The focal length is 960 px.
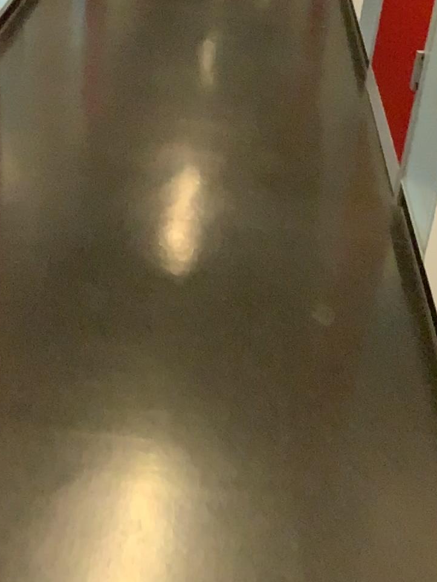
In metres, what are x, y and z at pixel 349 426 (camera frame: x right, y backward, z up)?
(0.29, -2.15, -0.30)

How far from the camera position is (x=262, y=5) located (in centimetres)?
459

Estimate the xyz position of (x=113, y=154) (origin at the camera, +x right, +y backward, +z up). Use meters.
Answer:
(-0.34, -3.11, 0.44)

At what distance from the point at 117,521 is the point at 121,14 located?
293 cm

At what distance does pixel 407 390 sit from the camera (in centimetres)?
226

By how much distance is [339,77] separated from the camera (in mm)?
3875

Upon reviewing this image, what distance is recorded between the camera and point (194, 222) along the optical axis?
2.80 meters

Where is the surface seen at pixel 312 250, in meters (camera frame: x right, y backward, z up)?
(0.27, -2.73, 0.12)

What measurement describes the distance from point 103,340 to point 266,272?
1.73 feet

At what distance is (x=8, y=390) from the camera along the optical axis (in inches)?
84.3

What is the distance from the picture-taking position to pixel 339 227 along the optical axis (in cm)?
285

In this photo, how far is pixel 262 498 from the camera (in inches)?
77.0

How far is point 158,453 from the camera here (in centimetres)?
203

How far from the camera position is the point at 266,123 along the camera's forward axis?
3.43m
